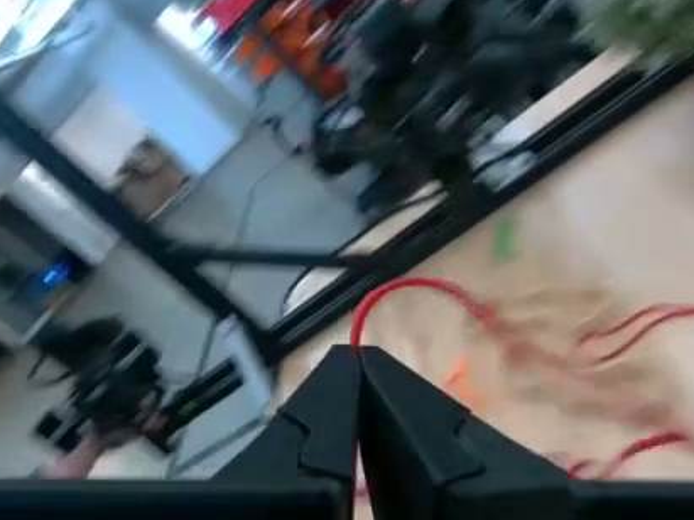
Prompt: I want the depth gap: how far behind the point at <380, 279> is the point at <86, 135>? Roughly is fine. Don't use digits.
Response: four hundred sixty centimetres

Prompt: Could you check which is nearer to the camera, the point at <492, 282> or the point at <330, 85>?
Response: the point at <492, 282>

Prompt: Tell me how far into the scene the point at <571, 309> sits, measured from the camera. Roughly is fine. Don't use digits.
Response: fifty-one centimetres

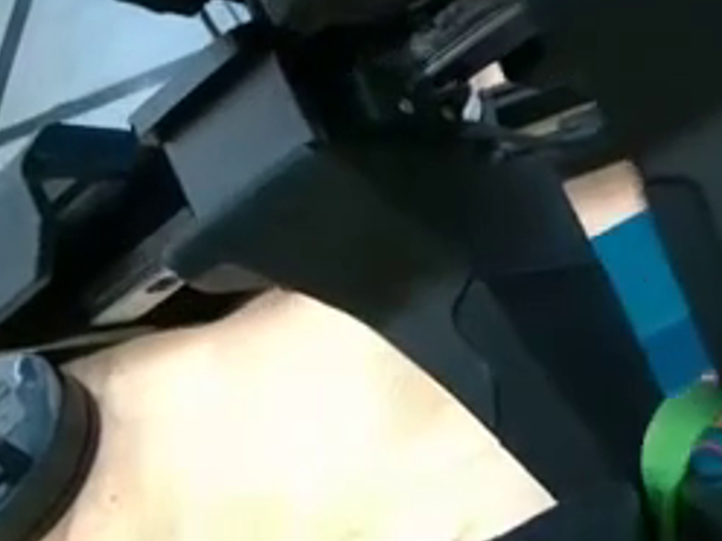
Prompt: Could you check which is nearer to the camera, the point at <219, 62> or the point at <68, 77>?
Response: the point at <219, 62>

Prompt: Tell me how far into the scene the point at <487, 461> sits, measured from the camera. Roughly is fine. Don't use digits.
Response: forty-two centimetres

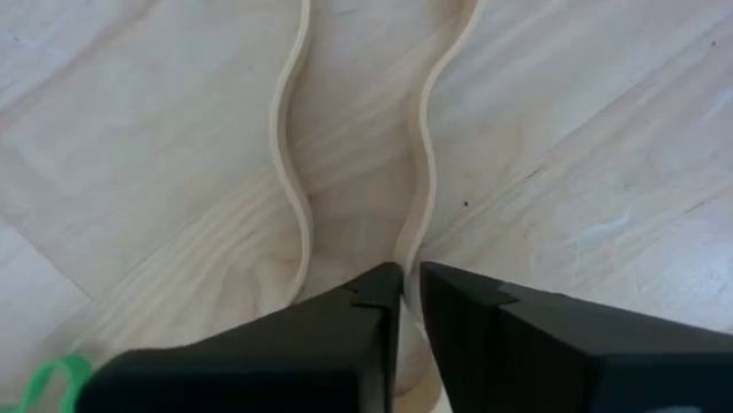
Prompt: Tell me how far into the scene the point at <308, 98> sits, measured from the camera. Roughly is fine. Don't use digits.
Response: ten centimetres

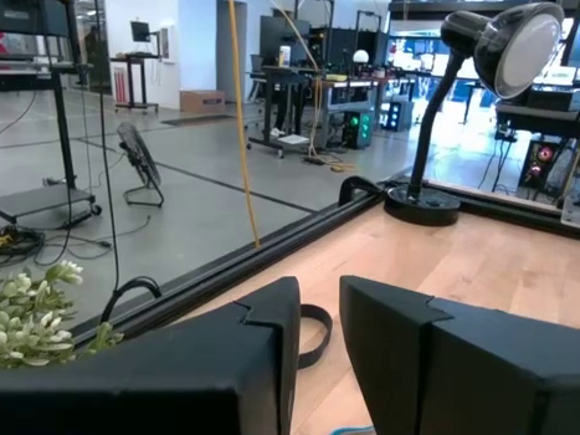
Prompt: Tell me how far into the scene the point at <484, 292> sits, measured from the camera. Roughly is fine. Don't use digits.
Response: forty-seven centimetres

